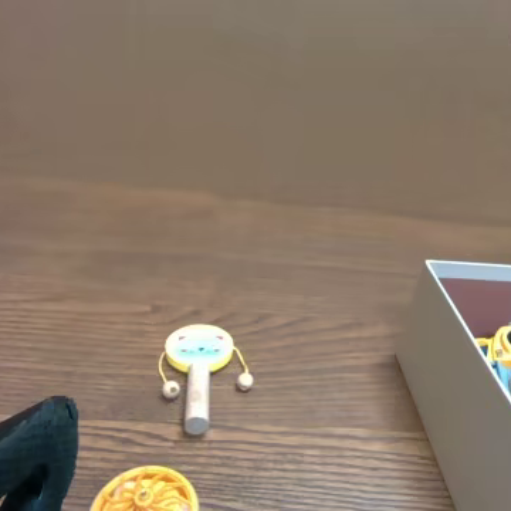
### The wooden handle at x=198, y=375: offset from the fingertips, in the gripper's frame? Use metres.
left: 0.073, down: 0.137, forward: 0.174

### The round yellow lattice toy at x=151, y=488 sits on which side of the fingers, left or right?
left

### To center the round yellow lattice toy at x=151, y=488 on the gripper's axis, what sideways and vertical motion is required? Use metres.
left: 0.076, down: 0.131

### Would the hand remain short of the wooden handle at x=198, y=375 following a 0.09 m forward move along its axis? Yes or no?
Yes

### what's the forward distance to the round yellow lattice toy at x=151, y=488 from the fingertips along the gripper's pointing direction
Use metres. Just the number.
0.082

